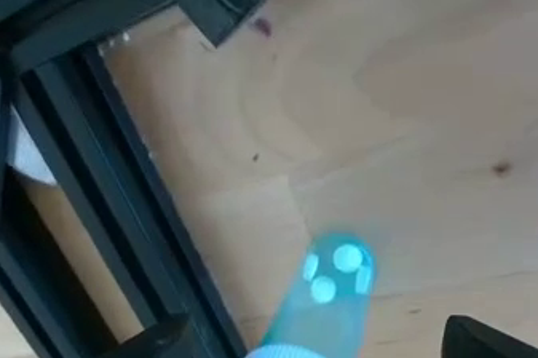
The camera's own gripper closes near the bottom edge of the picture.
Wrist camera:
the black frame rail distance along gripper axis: 2.0 inches
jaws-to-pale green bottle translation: left 0.1 inches, down 0.1 inches, back 0.0 inches
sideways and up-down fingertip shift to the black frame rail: left 2.0 inches, up 0.1 inches
